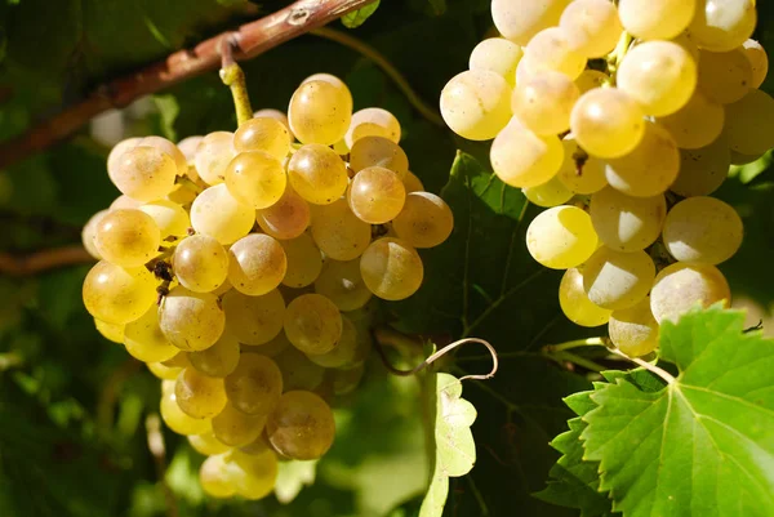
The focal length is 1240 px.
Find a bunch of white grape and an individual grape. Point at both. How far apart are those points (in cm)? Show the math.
Bunch of white grape: at (261, 272), depth ≈ 31.0 cm
Individual grape: at (702, 231), depth ≈ 28.5 cm
Gap across the image ≈ 10.5 cm
Depth gap = 31.0 − 28.5 = 2.5 cm
Straight-line distance = √(gap across the image² + depth gap²) = √(10.5² + 2.5²) = 10.8 cm
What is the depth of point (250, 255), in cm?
31.1
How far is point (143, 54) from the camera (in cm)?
40.2
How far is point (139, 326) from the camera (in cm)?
32.6
